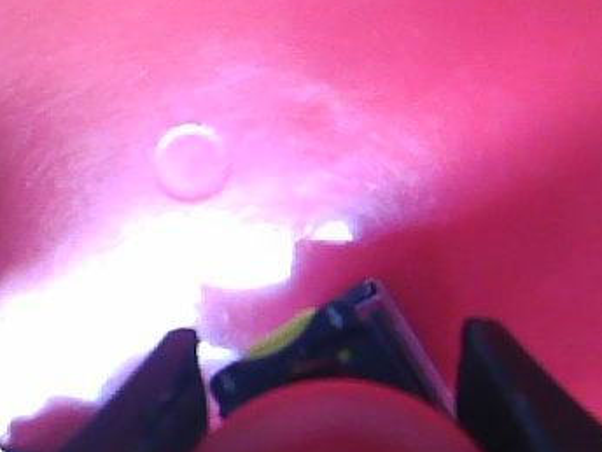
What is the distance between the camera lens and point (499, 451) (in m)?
0.09

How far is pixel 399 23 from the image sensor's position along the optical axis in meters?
0.17

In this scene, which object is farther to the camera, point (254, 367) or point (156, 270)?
point (156, 270)

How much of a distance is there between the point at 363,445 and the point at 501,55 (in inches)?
3.77

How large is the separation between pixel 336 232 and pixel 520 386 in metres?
0.08

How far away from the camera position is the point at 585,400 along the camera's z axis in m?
0.17

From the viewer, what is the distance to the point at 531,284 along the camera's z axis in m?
0.17

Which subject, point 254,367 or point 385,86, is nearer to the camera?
point 254,367

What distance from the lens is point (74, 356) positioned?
0.588ft

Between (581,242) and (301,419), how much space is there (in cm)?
8.9

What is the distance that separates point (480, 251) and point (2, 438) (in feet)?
0.34

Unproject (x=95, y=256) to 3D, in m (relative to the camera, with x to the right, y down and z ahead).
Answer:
(-0.042, 0.006, 0.177)

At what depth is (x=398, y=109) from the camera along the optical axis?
16.6 cm

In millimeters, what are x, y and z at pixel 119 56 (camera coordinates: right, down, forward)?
(-37, -34, 173)

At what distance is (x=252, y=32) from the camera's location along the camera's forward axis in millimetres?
169

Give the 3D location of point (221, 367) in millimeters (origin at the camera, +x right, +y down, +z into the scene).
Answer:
(-16, 28, 174)

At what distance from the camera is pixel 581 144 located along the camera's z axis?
0.529ft

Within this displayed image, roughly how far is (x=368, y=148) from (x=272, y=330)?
0.134ft

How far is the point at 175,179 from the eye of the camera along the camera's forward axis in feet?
0.57
